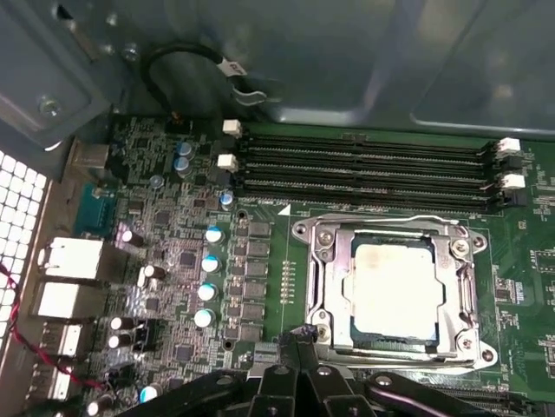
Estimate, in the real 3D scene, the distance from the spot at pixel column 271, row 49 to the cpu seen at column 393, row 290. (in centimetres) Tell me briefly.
Approximately 12.7 centimeters.
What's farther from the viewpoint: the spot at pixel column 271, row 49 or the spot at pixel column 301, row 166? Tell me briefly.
The spot at pixel column 301, row 166 is further away.
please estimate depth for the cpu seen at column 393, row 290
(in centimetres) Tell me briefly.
It's 16.9 centimeters away.
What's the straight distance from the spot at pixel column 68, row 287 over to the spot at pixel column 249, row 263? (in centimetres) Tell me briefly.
About 8.2 centimeters apart.
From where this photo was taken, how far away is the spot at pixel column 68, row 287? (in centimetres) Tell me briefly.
Its depth is about 15.0 centimeters.
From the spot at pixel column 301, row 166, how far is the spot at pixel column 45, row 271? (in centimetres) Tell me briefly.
Close to 13.4 centimeters.
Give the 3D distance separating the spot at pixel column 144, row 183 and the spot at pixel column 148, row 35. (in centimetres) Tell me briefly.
7.9 centimeters or so.
